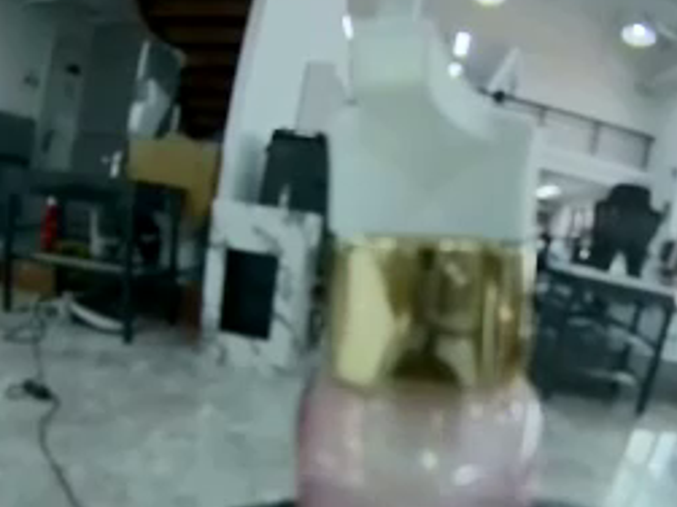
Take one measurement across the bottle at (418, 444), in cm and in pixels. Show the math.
Actual size ≈ 4.2 cm
Endpoints: (301, 432), (534, 457)
Size in the image = √((534 - 301)² + (457 - 432)²) = 234 px
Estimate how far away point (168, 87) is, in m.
2.666
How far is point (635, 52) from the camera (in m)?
6.598
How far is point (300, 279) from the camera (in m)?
1.942
